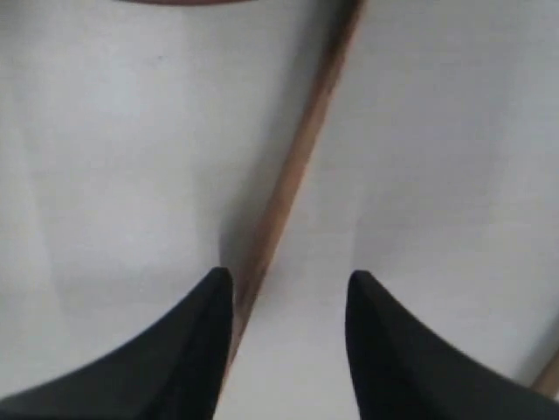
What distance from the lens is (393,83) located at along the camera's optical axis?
0.111 metres

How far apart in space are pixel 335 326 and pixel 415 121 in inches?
2.80

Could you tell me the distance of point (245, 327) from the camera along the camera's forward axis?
140mm

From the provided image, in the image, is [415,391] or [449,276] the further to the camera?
[449,276]

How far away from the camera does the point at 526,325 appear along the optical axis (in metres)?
0.149

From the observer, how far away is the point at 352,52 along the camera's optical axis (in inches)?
4.23

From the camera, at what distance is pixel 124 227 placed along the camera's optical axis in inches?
4.79

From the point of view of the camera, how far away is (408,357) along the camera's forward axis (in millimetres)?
74

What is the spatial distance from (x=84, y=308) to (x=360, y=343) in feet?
0.275

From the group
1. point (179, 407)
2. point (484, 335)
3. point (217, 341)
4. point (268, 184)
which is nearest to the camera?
point (179, 407)

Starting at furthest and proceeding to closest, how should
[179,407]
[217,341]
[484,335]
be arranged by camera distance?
[484,335], [217,341], [179,407]

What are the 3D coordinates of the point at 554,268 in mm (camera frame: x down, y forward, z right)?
(24, 140, 89)

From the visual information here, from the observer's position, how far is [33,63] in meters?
0.103

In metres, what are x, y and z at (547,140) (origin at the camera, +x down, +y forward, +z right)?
(-0.014, 0.121, 0.075)

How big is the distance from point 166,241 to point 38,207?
1.37 inches

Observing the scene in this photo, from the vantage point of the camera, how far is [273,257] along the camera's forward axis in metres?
0.130

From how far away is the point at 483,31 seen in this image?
4.24 inches

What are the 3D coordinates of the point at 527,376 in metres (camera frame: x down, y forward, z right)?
(0.068, 0.160, 0.092)

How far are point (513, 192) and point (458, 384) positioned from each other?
8.0 centimetres

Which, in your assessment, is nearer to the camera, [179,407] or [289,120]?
[179,407]

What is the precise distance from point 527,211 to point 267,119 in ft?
0.273

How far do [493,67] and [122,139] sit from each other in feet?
0.319
